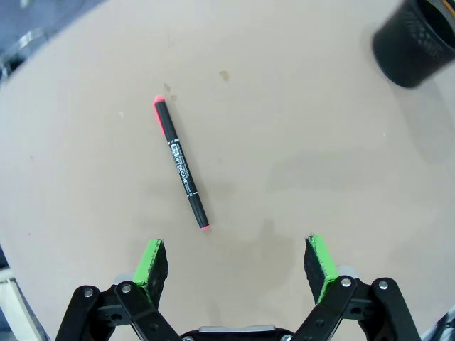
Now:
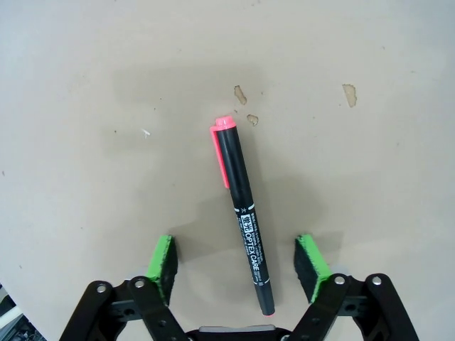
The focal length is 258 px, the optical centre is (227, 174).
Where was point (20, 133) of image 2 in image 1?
[49, 128]
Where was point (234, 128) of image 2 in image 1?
[164, 101]
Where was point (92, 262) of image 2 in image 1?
[85, 209]
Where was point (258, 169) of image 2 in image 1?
[180, 122]
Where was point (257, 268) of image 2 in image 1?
[186, 181]
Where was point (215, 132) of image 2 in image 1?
[154, 105]
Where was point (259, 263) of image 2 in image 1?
[186, 177]
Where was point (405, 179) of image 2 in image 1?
[277, 114]
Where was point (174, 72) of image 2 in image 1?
[136, 82]
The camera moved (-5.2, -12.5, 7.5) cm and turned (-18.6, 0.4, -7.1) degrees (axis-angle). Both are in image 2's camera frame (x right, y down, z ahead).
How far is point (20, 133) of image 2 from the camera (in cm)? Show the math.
Same point in image 1: (49, 128)
Lens distortion: too large to triangulate
Estimated depth ≈ 13.8 cm
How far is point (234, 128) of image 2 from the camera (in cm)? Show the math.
Same point in image 1: (164, 101)
Lens distortion: small
Corrected for the turn = (164, 101) rotated by (18.6, -0.4, 7.1) degrees = (168, -12)
Parallax in y = -12 - 128 = -140 px
Pixels from centre = -12 - 174 = -186 px
Depth = (focal length × move down - pixels from centre × move ahead) / parallax = (258 × (-12.5) - (-186) × 7.5) / (-140) = (-3225 - (-1395)) / (-140) = -1830 / (-140) = 13.1 cm
